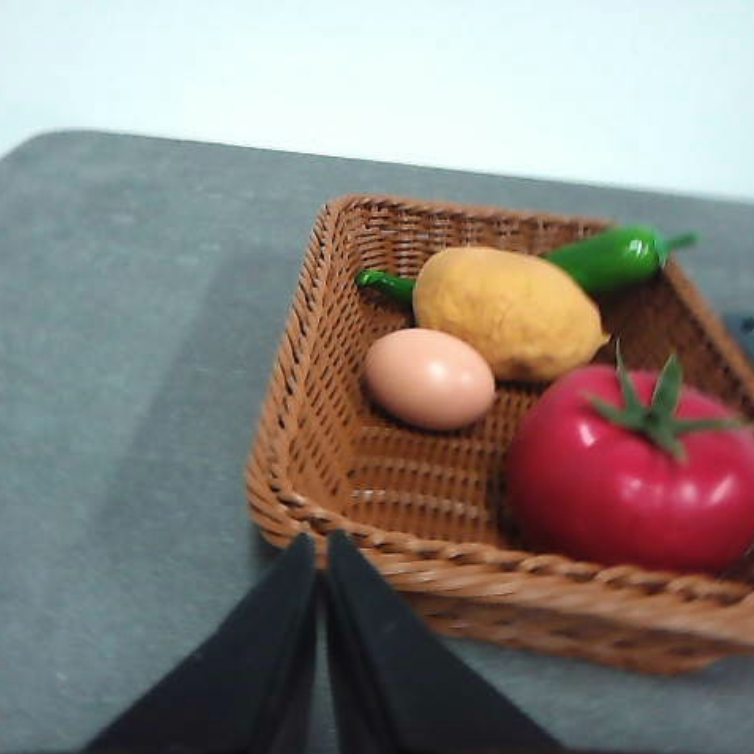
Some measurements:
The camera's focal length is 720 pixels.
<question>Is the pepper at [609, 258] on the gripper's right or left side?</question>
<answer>Right.</answer>
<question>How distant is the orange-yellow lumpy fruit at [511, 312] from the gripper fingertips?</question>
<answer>Roughly 23.4 centimeters.</answer>
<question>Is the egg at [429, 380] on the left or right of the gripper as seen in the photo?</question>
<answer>Right.</answer>
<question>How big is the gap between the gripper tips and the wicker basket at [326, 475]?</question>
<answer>Roughly 15.1 centimeters.</answer>
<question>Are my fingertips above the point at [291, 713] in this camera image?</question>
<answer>Yes.</answer>
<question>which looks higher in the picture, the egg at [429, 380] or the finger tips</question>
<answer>The egg at [429, 380].</answer>
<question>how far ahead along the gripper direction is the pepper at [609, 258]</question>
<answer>Roughly 27.2 centimeters.</answer>
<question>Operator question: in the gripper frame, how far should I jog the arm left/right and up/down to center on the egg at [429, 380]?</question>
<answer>4.5 centimeters right, then 3.6 centimeters down.</answer>
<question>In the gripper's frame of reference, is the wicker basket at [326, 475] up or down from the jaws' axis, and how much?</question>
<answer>5.9 centimeters down.</answer>
